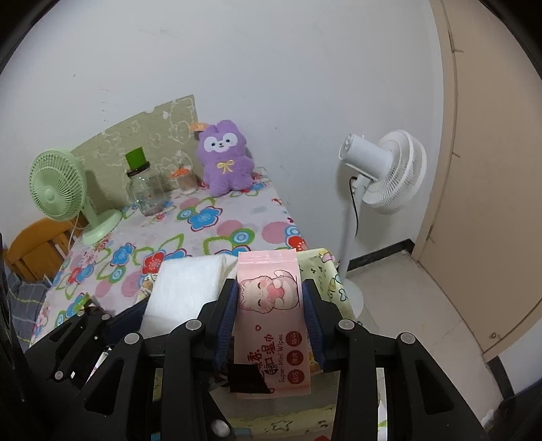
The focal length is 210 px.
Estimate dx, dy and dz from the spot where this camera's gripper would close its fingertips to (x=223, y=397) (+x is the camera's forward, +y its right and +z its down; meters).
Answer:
(0.038, -0.050, 0.138)

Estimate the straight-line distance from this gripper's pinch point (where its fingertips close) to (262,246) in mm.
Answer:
234

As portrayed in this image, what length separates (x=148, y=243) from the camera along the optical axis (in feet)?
1.376

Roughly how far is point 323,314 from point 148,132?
0.677 m

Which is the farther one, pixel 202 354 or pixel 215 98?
pixel 215 98

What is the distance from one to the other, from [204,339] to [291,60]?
2.293 ft

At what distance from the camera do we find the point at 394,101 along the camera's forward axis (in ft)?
1.952

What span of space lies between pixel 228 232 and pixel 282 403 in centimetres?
31.7

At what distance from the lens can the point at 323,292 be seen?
187mm

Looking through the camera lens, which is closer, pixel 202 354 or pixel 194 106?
pixel 202 354

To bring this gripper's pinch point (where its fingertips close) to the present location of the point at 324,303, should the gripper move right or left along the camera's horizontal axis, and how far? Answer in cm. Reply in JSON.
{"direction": "right", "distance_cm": 2.5}

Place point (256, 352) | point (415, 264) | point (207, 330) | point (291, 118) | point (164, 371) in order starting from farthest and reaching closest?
1. point (415, 264)
2. point (291, 118)
3. point (256, 352)
4. point (207, 330)
5. point (164, 371)

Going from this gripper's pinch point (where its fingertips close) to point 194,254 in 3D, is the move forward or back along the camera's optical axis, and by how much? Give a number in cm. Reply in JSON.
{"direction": "forward", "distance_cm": 24.1}

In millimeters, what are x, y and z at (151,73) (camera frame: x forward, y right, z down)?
(402, -343, -465)

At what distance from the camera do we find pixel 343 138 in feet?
2.187

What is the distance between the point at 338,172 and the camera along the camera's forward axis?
0.745 metres

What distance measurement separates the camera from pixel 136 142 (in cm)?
51.7

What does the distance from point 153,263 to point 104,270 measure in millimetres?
157

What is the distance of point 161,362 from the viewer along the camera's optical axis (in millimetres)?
62

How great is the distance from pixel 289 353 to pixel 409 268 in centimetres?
133.3

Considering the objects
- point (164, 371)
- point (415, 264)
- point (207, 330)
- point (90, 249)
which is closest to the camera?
point (164, 371)

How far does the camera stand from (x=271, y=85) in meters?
0.517

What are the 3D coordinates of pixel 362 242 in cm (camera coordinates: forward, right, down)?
(103.5, 49.4, 5.3)

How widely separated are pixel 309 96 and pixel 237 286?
655mm

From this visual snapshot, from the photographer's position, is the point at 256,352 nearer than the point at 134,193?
Yes

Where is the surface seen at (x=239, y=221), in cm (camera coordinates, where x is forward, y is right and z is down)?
(43.2, -6.3, -2.3)

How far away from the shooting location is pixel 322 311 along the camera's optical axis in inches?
3.48
